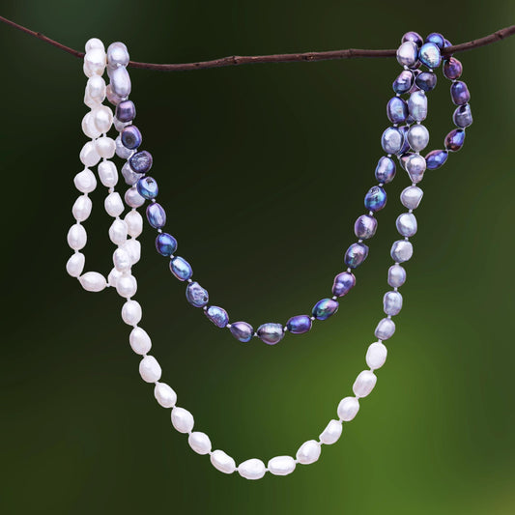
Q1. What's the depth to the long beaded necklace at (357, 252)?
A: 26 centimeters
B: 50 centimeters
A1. B

